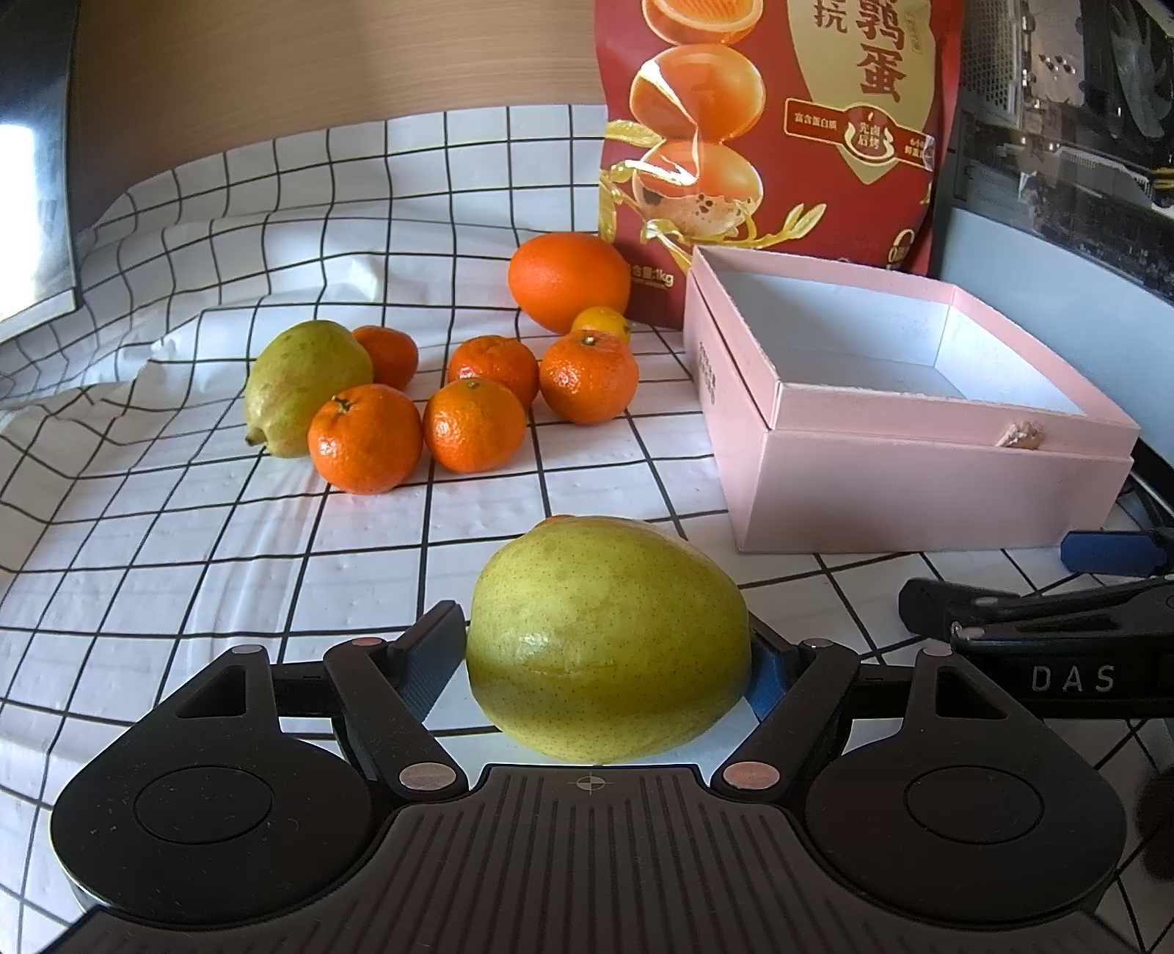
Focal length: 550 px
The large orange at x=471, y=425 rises 3.5 centimeters from the table.
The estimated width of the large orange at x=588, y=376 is 4.4 centimeters.
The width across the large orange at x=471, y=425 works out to 4.2 centimeters.
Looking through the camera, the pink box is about 16.0 centimeters away.
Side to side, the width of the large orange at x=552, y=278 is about 7.3 centimeters.
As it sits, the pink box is 6.6 centimeters tall.
